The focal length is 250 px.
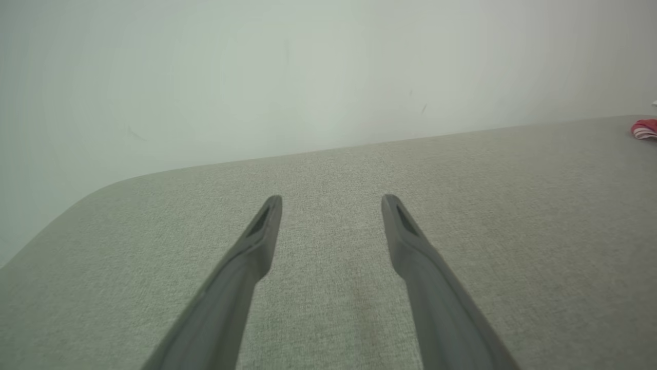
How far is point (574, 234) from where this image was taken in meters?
0.188

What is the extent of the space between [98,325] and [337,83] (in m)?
0.475

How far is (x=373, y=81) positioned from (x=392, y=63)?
4.6cm

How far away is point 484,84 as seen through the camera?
0.513 metres

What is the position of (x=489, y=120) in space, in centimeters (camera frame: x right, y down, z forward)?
(36.9, -17.2, 55.9)

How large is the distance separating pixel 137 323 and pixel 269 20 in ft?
1.508

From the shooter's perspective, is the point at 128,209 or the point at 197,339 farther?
the point at 128,209

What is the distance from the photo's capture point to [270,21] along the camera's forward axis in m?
0.412

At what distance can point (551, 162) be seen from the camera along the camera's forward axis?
0.278 m

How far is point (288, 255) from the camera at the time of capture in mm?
197

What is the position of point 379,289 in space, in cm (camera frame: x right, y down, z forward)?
(3.4, 6.4, 16.7)

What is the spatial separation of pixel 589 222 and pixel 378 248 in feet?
0.594

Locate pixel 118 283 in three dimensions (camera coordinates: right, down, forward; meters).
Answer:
(-0.171, 0.072, 0.193)

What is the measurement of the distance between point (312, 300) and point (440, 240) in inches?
4.32

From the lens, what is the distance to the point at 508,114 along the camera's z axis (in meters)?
0.557

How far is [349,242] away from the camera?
202 mm

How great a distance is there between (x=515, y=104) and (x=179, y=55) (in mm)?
697

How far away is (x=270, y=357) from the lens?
0.460 ft

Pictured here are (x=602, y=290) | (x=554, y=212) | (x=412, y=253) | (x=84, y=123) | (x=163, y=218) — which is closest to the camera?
(x=412, y=253)

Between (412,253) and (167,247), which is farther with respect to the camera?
(167,247)

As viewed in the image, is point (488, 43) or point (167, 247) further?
point (488, 43)

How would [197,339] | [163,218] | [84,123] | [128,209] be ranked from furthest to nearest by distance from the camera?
[84,123]
[128,209]
[163,218]
[197,339]

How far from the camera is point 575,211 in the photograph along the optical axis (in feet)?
0.682
